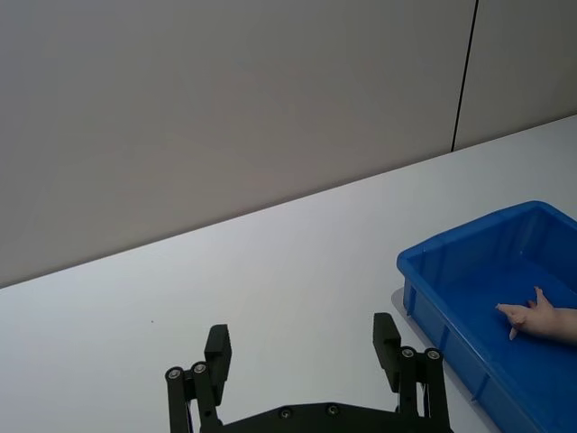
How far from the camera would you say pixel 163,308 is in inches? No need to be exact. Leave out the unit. 16
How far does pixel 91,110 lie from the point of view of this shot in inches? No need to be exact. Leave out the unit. 15
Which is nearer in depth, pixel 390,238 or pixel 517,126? pixel 390,238
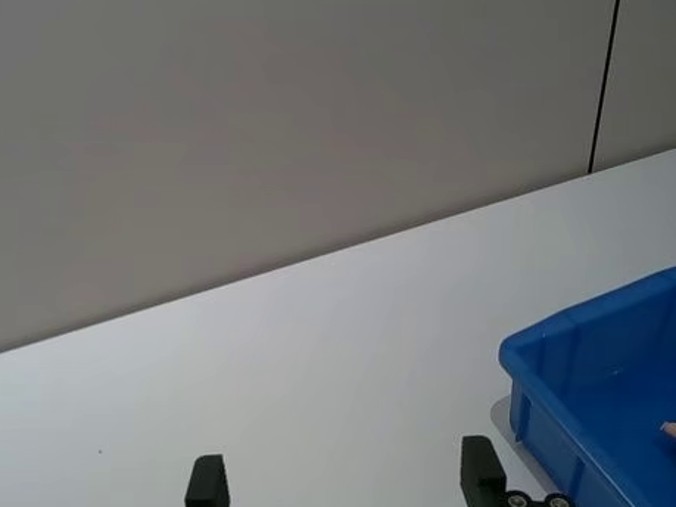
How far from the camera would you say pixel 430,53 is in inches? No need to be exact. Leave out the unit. 18
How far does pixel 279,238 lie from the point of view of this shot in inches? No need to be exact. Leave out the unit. 20
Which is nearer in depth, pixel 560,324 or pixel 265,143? pixel 560,324
